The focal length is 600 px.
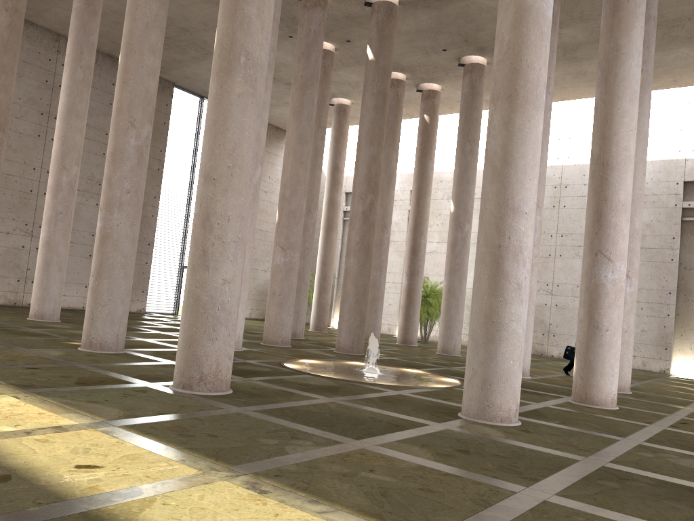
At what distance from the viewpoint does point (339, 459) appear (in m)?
5.58

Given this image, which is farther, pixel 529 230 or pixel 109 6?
pixel 109 6

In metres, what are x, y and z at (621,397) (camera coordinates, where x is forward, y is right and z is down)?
(13.30, 6.08, 3.02)

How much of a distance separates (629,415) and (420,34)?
14.1 meters

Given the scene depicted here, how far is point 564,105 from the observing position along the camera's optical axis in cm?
2628

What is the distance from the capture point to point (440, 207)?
29146 mm

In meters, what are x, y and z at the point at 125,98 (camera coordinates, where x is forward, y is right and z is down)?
(11.81, -4.35, -3.18)

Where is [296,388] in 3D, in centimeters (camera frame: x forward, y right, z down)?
(962, -81, 204)

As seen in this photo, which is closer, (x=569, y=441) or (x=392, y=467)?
(x=392, y=467)

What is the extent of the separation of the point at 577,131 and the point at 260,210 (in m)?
16.0

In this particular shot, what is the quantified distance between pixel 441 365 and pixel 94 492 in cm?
1319

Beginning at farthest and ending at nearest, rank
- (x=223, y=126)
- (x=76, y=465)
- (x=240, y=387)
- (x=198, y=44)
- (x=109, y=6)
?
1. (x=198, y=44)
2. (x=109, y=6)
3. (x=240, y=387)
4. (x=223, y=126)
5. (x=76, y=465)

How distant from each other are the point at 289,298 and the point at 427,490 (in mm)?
12436

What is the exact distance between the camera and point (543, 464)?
6.24 meters

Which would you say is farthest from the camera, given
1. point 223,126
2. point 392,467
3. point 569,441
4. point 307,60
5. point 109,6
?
point 109,6

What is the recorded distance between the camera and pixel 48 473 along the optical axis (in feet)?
14.3

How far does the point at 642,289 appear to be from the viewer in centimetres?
2340

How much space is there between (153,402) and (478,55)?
17.9 meters

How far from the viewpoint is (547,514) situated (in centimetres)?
463

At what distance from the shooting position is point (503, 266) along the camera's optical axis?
842 cm

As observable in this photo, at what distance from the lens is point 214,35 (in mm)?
21758

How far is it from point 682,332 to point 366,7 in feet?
54.0

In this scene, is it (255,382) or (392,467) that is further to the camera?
(255,382)
